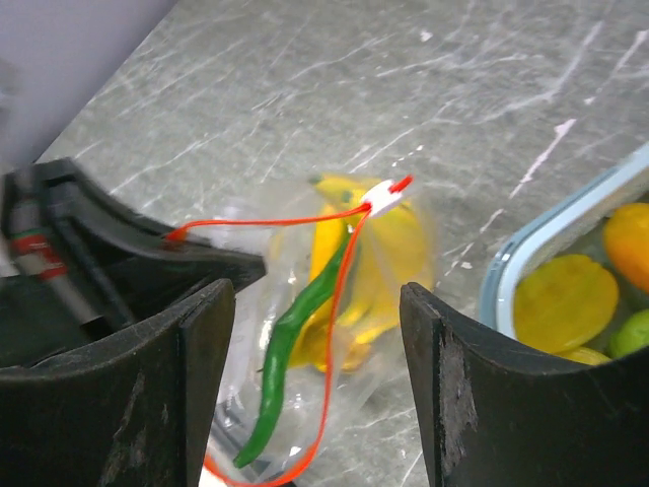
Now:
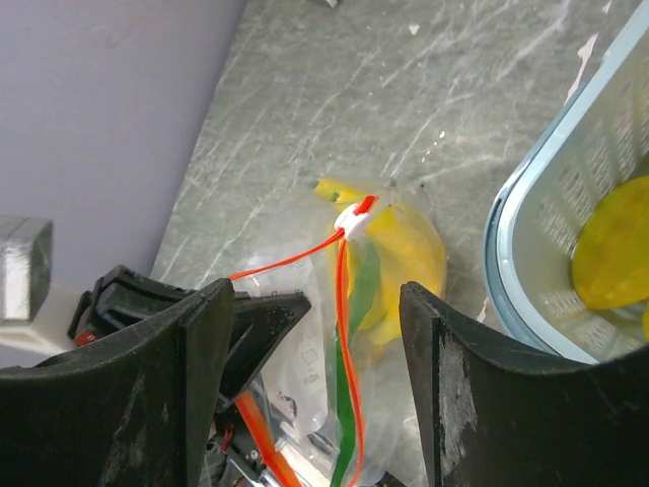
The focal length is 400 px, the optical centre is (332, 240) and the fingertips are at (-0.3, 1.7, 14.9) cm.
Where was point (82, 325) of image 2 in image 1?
[25, 224]
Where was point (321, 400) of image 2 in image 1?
[242, 364]
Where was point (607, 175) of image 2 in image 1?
[562, 248]
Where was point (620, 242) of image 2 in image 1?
[549, 303]
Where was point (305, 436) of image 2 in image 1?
[220, 403]
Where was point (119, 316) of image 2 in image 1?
[79, 228]
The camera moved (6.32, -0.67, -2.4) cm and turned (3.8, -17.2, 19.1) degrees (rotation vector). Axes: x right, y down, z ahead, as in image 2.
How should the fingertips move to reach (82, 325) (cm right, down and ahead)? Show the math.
Match in image 1: (25, 224)
Lens distortion: small
With the camera's turn undone = (25, 224) rotated by (-3.8, 17.2, -19.1) degrees = (194, 319)
Disparity in x = 194 - 82 = 112 px
Pixels from centre = 194 - 332 = -138 px
Depth = (focal length * move right - pixels from centre * move ahead) / disparity = (400 * 6.32 - (-138) * (-2.4)) / 112 = (2528 - 331.2) / 112 = 2196.8 / 112 = 19.6 cm
Right of the camera: about -12.4 cm
Down from the camera: about 4.2 cm
Offset = (right, down, depth) - fingertips = (-12.4, 4.2, 19.6) - (-0.3, 1.7, 14.9) = (-12.1, 2.5, 4.7) cm
Between the fingers? no
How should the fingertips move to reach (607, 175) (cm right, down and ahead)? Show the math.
Match in image 1: (562, 248)
Lens distortion: small
With the camera's turn undone = (562, 248) rotated by (-3.8, 17.2, -19.1) degrees = (749, 161)
Disparity in x = 749 - 607 = 142 px
Pixels from centre = 749 - 332 = 417 px
Depth = (focal length * move right - pixels from centre * move ahead) / disparity = (400 * 6.32 - 417 * (-2.4)) / 142 = (2528 - (-1000.8)) / 142 = 3528.8 / 142 = 24.9 cm
Right of the camera: about 17.4 cm
Down from the camera: about -4.1 cm
Offset = (right, down, depth) - fingertips = (17.4, -4.1, 24.9) - (-0.3, 1.7, 14.9) = (17.7, -5.8, 10.0) cm
Between the fingers? no
